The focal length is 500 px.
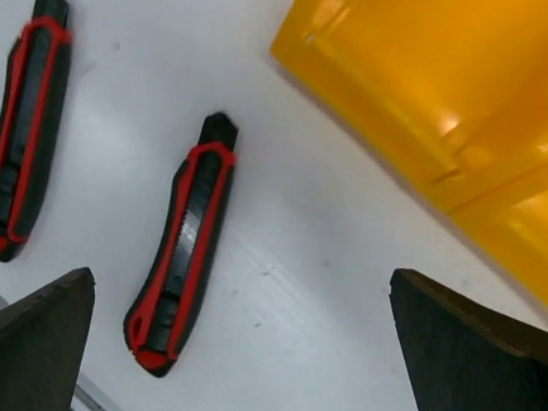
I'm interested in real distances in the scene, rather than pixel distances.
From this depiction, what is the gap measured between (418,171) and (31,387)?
19.7 centimetres

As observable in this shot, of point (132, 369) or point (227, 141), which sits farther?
point (132, 369)

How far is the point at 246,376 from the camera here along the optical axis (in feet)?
1.003

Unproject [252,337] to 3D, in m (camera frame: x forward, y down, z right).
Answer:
(0.301, 0.080, -0.013)

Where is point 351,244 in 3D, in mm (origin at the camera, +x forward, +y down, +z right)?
(289, 23, 44)

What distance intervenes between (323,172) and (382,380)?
0.129 m

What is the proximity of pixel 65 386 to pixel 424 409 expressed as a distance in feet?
0.298

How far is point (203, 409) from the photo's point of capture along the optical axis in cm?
31.1

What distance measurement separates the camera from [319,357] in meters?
0.300

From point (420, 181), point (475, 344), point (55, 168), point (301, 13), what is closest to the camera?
point (475, 344)

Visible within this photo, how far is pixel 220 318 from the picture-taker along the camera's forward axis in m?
0.301

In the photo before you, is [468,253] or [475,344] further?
[468,253]

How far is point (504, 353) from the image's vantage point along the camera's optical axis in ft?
0.286

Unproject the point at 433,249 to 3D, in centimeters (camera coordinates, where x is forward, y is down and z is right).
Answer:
(28.6, 2.5, 9.0)

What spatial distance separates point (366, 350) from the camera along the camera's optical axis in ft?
0.977

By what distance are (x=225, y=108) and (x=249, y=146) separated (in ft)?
0.083

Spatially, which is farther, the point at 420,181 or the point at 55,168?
the point at 55,168

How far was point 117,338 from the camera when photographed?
308 millimetres

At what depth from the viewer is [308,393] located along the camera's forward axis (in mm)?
305

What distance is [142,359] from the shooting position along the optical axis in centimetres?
29.2

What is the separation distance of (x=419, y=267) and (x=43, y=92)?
23.4cm

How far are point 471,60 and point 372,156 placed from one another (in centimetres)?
7.1

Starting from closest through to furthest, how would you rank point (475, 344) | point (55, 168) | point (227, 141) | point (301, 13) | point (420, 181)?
point (475, 344) < point (301, 13) < point (420, 181) < point (227, 141) < point (55, 168)
